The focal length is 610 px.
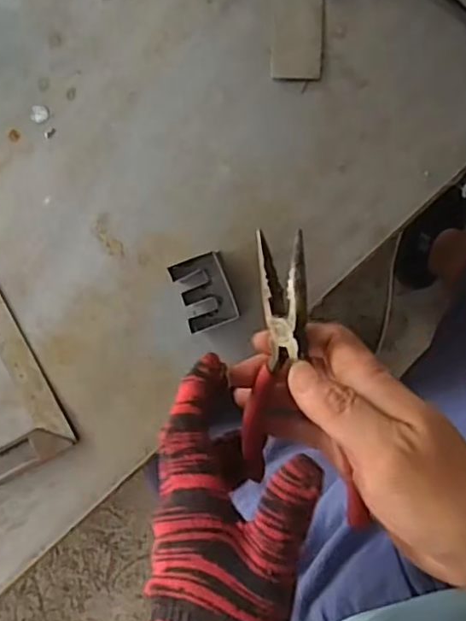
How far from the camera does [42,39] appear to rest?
0.485 m

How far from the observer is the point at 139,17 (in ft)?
1.572

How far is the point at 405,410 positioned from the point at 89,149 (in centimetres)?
33.2

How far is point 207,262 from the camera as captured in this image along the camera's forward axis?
476 mm

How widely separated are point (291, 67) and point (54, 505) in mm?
399

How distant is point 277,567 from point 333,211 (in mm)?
278

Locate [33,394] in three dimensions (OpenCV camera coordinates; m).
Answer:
(-0.163, 0.068, 0.499)

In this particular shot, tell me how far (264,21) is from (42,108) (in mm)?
188

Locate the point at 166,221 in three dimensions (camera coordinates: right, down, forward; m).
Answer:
(-0.053, -0.070, 0.485)

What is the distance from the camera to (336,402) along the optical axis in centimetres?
29.2

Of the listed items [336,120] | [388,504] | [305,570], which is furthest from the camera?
[336,120]

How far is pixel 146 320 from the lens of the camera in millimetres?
493

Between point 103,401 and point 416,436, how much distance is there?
0.959 ft

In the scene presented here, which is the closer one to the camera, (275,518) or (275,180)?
(275,518)

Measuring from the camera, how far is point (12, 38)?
1.602ft

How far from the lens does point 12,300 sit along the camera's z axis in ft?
1.634

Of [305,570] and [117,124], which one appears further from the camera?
[117,124]

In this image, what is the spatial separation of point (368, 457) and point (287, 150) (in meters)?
0.274

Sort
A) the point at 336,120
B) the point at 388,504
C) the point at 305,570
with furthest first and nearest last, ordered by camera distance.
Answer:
the point at 336,120 → the point at 305,570 → the point at 388,504

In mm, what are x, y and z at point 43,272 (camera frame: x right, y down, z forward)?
(-155, -31, 496)

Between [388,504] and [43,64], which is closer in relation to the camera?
[388,504]

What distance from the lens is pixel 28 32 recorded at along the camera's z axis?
0.487m

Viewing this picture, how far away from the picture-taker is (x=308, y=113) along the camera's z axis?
472mm
